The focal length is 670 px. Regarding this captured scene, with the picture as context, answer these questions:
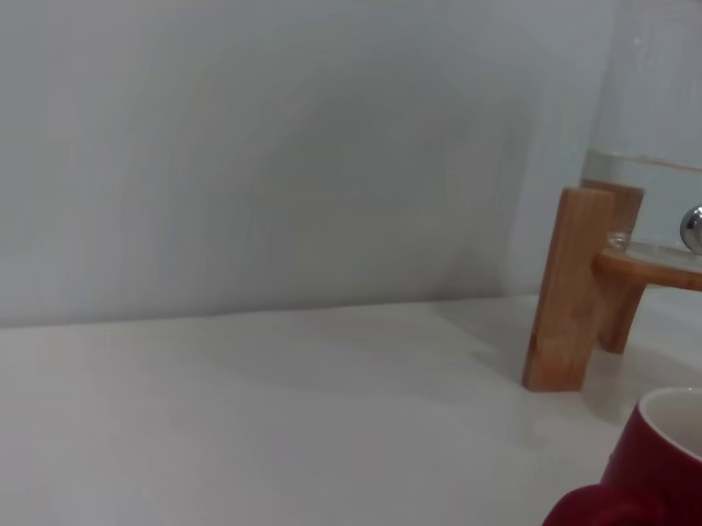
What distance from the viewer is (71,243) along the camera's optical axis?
0.462m

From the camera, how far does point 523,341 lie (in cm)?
56.3

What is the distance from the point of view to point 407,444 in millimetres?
365

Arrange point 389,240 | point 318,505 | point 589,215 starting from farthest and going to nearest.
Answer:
point 389,240, point 589,215, point 318,505

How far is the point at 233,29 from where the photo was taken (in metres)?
0.473

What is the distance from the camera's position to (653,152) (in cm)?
46.8

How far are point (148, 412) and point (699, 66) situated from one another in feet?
1.379

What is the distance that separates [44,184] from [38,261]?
5.3 cm

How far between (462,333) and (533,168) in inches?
8.01

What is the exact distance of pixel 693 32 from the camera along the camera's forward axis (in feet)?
1.505

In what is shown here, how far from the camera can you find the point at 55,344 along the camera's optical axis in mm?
430

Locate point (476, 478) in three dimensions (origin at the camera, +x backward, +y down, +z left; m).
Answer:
(-0.343, 0.108, -0.068)

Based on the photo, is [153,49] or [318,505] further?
[153,49]

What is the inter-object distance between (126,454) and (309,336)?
20.0cm

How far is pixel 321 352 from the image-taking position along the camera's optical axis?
476mm

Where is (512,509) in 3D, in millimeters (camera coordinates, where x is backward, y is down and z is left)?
(-321, 116, -81)

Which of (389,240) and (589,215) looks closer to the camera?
(589,215)

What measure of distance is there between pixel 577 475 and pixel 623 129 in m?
0.246

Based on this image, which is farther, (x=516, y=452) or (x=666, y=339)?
(x=666, y=339)

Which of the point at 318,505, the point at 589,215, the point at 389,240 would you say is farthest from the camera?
the point at 389,240

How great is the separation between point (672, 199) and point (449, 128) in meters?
0.222

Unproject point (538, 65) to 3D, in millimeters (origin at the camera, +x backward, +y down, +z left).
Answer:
(-622, -186, -180)

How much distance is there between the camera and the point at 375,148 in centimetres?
56.2
